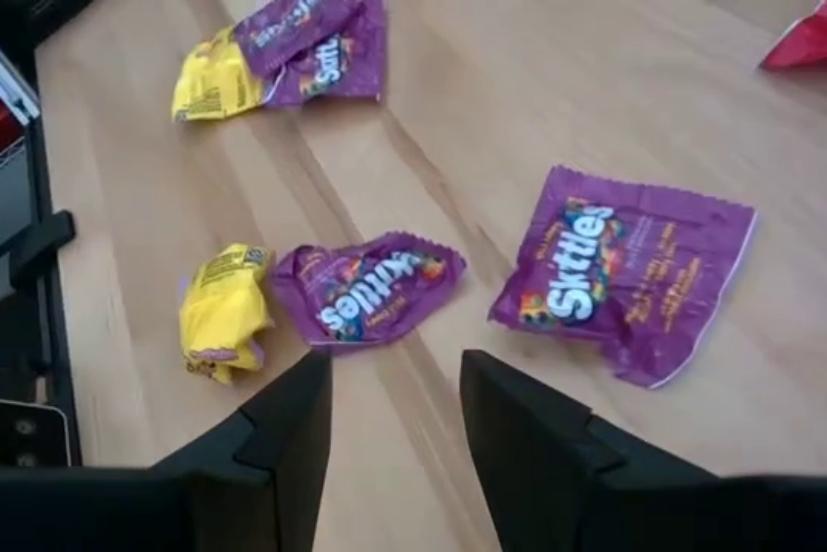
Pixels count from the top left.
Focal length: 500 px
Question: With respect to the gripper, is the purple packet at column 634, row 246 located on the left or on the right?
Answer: To grasp the purple packet at column 634, row 246, the jaws have to slide right.

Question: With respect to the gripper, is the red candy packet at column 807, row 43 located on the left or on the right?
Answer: To grasp the red candy packet at column 807, row 43, the jaws have to slide right.

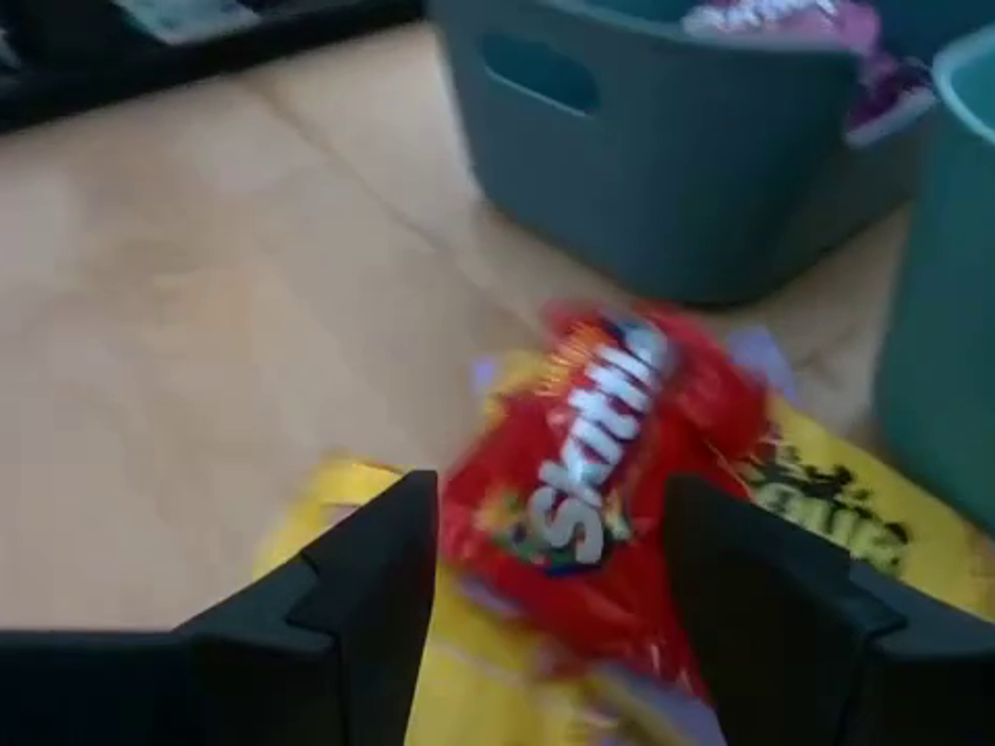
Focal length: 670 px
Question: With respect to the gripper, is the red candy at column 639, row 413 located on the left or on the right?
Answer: To grasp the red candy, the jaws have to slide right.

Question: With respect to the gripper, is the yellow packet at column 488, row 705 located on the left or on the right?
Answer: To grasp the yellow packet at column 488, row 705, the jaws have to slide left.

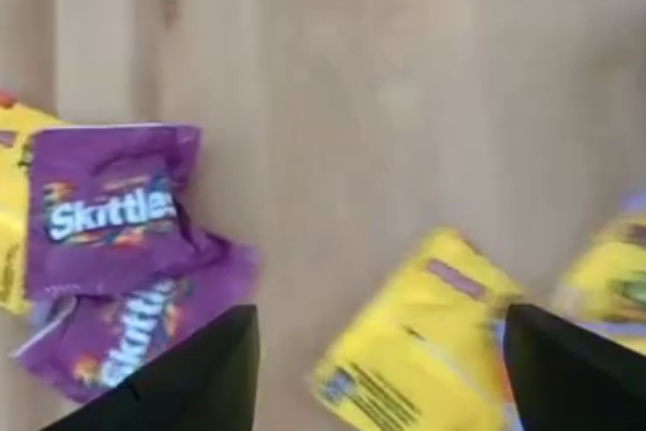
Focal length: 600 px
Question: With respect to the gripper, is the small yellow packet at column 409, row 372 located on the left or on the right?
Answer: To grasp the small yellow packet at column 409, row 372, the jaws have to slide right.

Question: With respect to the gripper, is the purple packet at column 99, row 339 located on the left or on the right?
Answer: To grasp the purple packet at column 99, row 339, the jaws have to slide left.

